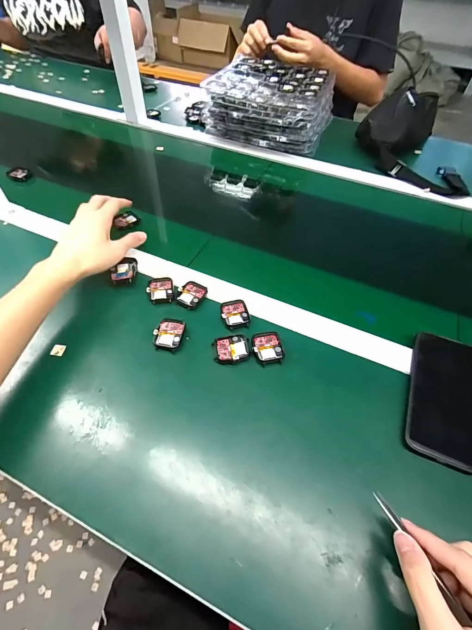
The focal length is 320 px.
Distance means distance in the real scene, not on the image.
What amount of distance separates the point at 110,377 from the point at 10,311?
0.131 meters

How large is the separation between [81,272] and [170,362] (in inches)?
6.75

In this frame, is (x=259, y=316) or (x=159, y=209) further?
(x=159, y=209)

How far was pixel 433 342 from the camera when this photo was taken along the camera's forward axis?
0.404m

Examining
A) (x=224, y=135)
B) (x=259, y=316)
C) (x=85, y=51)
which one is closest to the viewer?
(x=259, y=316)

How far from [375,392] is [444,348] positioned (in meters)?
0.108

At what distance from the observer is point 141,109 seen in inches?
32.22

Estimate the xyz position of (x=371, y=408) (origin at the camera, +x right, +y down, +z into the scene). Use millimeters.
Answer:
(160, 111, 373)

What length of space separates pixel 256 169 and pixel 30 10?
1076 millimetres

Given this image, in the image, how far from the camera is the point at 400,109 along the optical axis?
2.403ft

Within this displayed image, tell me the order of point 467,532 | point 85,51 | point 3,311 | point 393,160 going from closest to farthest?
point 467,532 → point 3,311 → point 393,160 → point 85,51

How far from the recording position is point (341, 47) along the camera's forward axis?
37.98 inches

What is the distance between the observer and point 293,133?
723mm

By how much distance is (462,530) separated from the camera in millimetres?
306

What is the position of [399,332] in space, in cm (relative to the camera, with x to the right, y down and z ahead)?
(25.8, 2.7, 49.9)

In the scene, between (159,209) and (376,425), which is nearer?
(376,425)

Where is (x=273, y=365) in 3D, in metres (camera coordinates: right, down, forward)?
(0.048, 0.065, 0.407)

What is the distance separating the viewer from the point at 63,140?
54.30 inches

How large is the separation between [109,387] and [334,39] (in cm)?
117.6

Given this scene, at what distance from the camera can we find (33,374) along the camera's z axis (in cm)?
40.5

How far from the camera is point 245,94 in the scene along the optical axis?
2.393 feet

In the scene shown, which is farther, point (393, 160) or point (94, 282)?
point (393, 160)

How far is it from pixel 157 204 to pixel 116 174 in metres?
0.697
